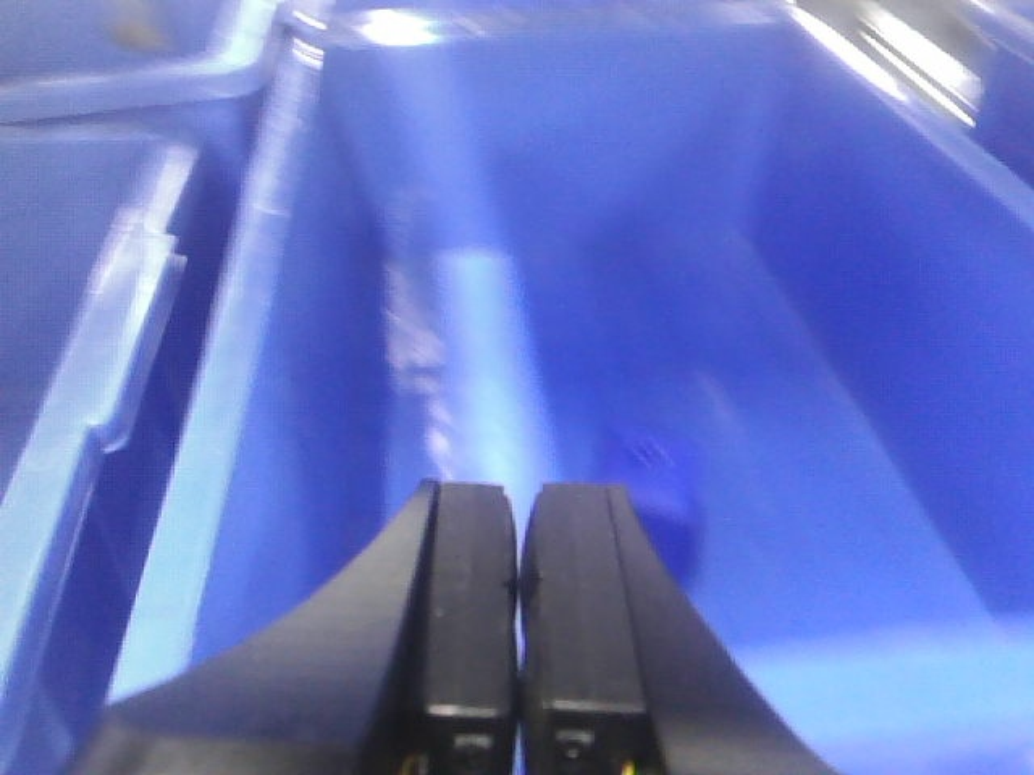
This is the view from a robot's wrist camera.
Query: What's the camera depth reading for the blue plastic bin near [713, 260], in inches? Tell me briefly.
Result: From the viewpoint of this photo, the blue plastic bin near [713, 260] is 24.3 in away.
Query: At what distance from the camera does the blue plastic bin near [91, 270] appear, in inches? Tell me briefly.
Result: The blue plastic bin near [91, 270] is at a depth of 18.6 in.
